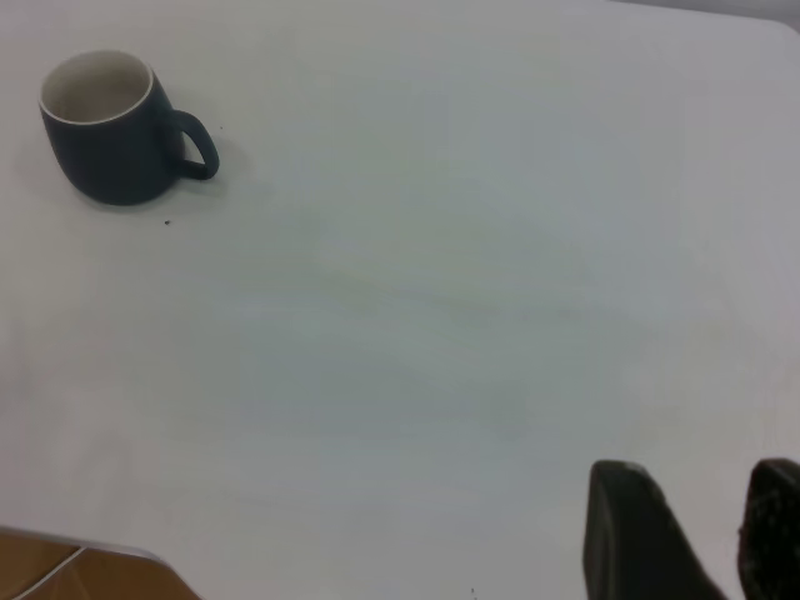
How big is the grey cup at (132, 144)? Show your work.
Real size ~ 10.8 cm
Opposite edges: (97, 51), (153, 198)
Size in the image = sqrt((153 - 97)**2 + (198 - 51)**2) = 157 px
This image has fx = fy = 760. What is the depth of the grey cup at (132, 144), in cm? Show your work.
Depth = focal length * real size / size in the image = 760 * 10.8 / 157 = 52.3 cm
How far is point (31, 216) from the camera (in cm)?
57.6
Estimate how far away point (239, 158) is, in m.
0.61
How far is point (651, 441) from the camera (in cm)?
48.4
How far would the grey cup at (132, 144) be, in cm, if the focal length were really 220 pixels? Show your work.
Depth = focal length * real size / size in the image = 220 * 10.8 / 157 = 15.1 cm
